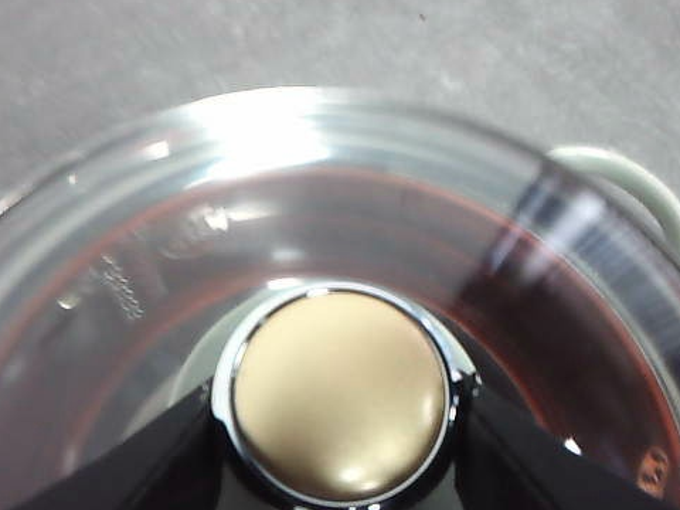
> How far is point (653, 264) from me, looking through this camera in cm? Tell me briefly.
Roughly 19.2 centimeters from the viewpoint.
> What distance separates point (78, 242) from the camera in cm? Tell me briefly.
19.6 centimeters.
> Which would the camera see as farther away: point (217, 150) or point (408, 10)? Answer in a sentence.
That would be point (408, 10).
> Quick one: depth of point (499, 150) in cm? Answer in a sentence.
The depth is 21.1 centimeters.
